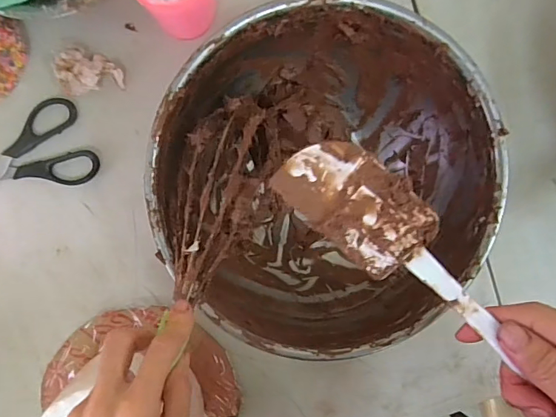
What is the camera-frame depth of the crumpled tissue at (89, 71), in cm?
37.9
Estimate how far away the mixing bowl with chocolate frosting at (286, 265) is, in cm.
36.7
